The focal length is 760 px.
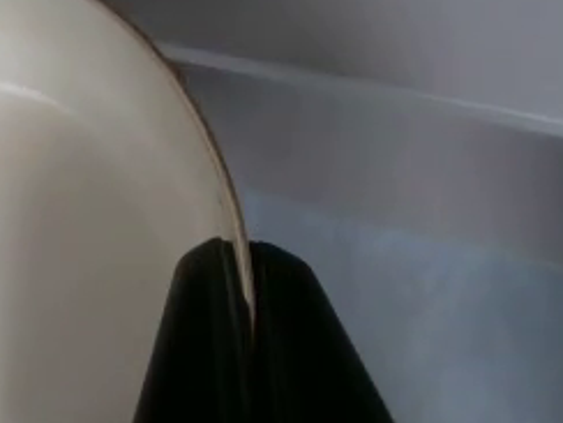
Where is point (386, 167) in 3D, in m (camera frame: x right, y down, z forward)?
(0.085, -0.035, 0.649)

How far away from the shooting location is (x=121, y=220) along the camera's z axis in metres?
0.150

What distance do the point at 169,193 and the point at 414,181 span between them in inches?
20.27

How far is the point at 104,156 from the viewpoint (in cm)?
15.1

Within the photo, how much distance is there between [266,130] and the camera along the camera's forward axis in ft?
2.206

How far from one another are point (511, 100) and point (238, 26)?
14.3cm

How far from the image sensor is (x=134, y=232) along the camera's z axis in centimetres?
14.9

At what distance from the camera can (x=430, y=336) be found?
74.4cm

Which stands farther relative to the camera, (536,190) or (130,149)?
(536,190)

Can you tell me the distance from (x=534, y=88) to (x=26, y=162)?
28.6 centimetres

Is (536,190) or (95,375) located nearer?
(95,375)

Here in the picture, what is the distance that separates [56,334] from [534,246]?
0.531 m

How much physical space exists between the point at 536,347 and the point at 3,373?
65.2 centimetres

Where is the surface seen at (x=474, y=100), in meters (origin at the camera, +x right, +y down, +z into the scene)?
(0.091, -0.052, 0.382)

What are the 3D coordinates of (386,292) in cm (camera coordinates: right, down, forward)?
(10.0, 8.0, 74.4)

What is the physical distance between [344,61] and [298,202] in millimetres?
271

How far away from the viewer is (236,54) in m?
0.409

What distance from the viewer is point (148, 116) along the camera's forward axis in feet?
0.470

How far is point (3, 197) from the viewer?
154 millimetres

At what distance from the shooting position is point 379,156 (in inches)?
25.64
